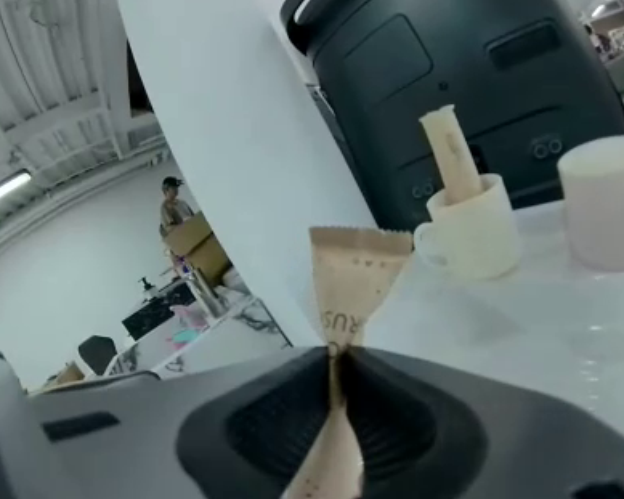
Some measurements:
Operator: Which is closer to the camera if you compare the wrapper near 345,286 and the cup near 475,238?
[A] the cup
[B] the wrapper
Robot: B
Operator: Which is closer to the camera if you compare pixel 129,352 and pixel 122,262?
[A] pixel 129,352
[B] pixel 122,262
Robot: A
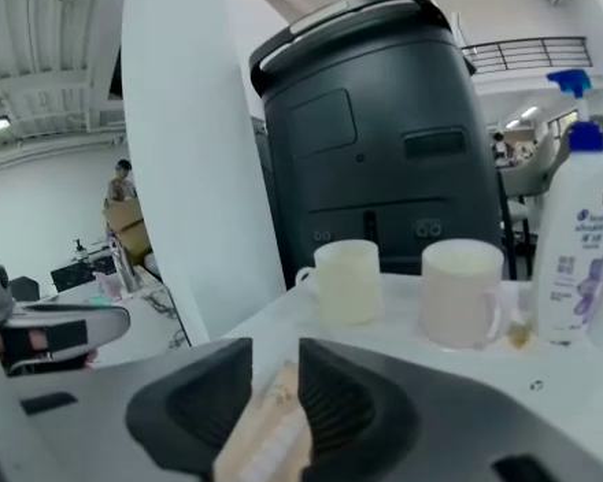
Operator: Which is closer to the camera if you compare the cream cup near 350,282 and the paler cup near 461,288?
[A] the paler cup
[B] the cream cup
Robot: A
